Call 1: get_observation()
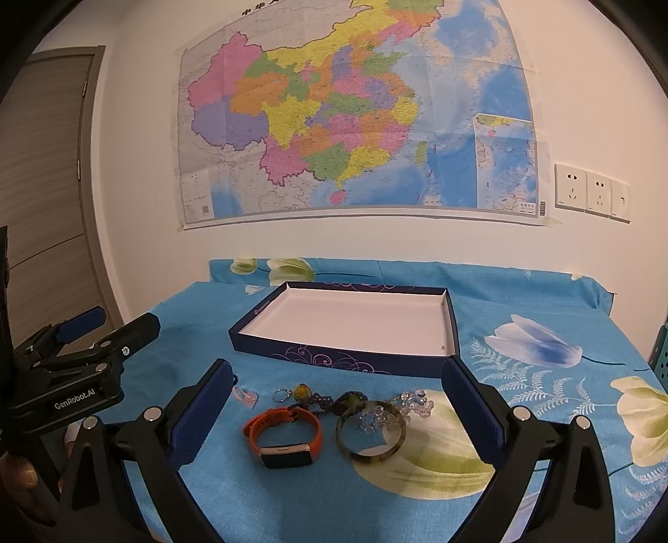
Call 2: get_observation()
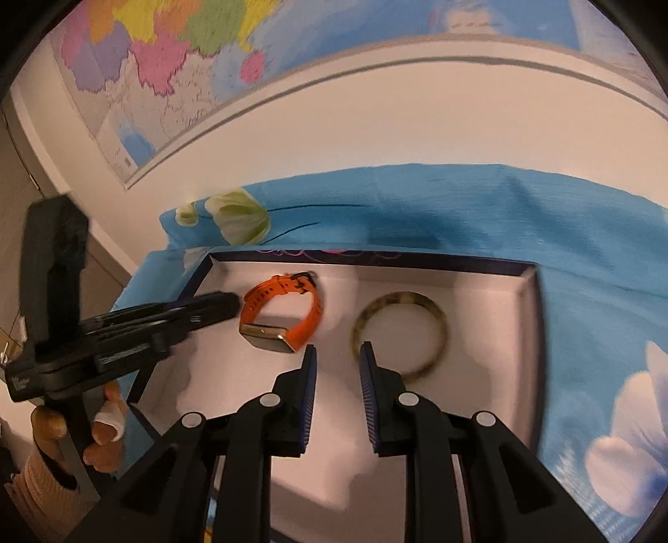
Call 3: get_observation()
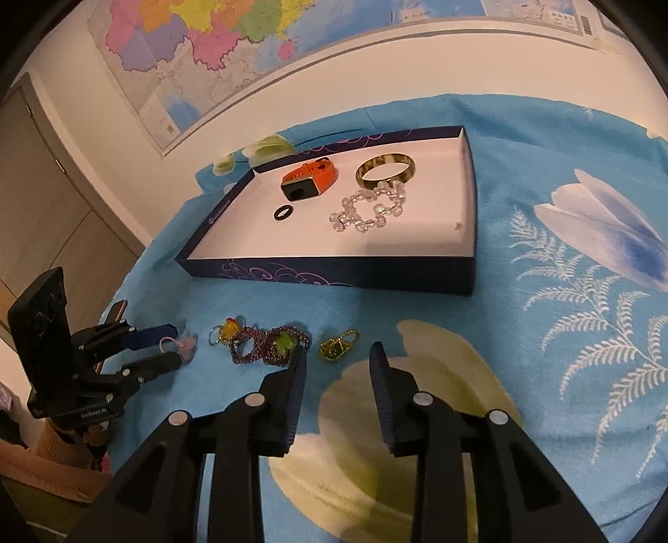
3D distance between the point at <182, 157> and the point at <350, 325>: 66.3 centimeters.
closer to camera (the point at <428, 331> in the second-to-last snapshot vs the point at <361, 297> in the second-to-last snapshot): The point at <428, 331> in the second-to-last snapshot.
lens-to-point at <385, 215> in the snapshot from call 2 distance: 22.2 centimeters.
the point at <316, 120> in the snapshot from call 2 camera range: 19.9 centimeters.
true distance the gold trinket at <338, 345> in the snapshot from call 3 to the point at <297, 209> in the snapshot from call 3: 16.9 centimeters.
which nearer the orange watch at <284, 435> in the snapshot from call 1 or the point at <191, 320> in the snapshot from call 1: The orange watch at <284, 435> in the snapshot from call 1.
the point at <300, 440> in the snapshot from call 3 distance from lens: 12.1 centimeters.
